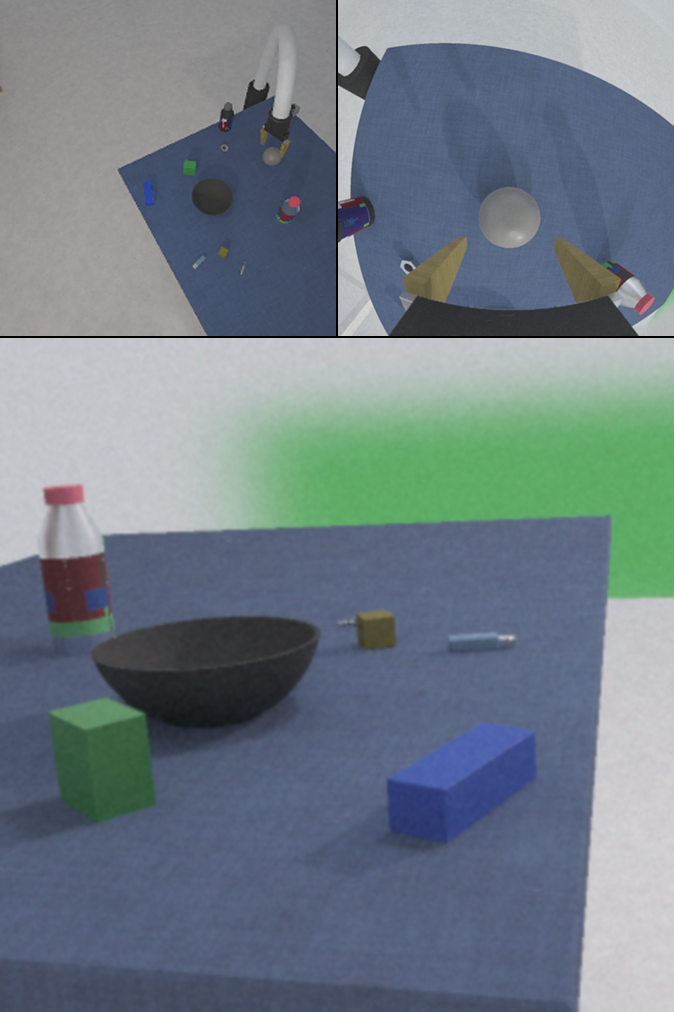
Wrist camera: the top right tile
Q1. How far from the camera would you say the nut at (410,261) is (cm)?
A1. 17.5 cm

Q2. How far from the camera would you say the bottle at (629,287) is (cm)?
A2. 13.3 cm

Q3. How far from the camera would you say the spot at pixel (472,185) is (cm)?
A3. 19.7 cm

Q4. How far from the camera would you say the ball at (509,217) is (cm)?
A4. 13.7 cm

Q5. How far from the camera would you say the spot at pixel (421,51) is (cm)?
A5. 18.5 cm

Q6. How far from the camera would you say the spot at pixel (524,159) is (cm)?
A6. 20.4 cm

